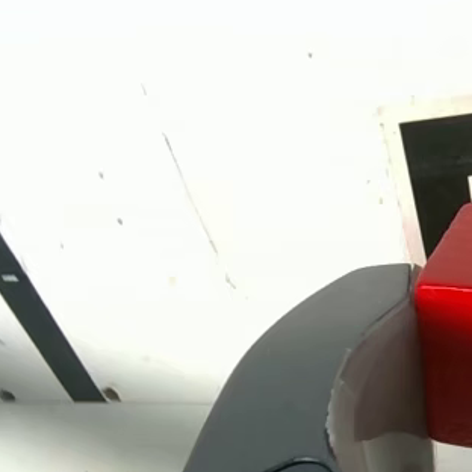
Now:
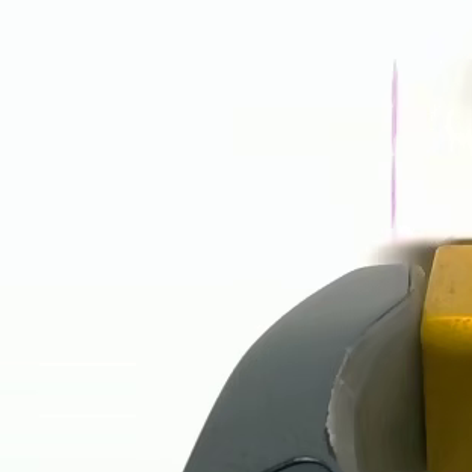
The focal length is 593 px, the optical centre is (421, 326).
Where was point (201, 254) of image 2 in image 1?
out of view
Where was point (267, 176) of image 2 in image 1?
out of view
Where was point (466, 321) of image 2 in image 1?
moved
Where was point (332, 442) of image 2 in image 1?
on the gripper
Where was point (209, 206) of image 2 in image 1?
out of view
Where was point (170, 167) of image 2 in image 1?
out of view
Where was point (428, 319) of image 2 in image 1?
moved
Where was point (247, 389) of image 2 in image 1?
on the gripper
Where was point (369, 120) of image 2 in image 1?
out of view
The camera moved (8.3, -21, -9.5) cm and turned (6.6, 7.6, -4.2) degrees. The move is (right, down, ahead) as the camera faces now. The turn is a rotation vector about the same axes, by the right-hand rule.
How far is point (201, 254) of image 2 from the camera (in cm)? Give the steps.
Match in image 1: out of view, so can't triangulate
Estimated depth ≈ 16.6 cm
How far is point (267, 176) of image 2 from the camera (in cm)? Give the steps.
Match in image 1: out of view, so can't triangulate
Estimated depth ≈ 15.3 cm
